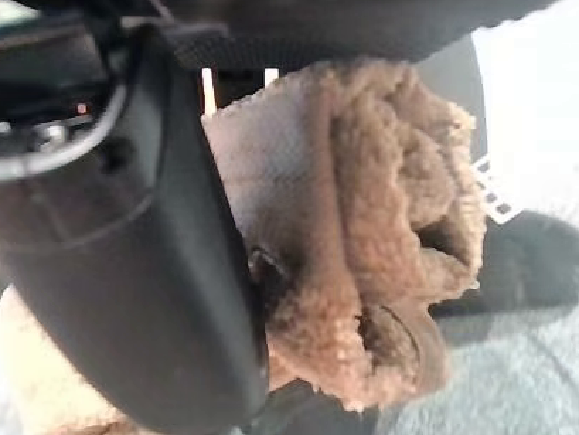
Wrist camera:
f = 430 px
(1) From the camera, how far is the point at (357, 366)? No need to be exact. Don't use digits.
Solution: Eight centimetres.
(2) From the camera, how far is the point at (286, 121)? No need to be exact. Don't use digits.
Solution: Seven centimetres.
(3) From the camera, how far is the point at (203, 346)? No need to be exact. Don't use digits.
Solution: Seven centimetres.
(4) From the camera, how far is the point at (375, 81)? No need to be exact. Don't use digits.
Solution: Seven centimetres.
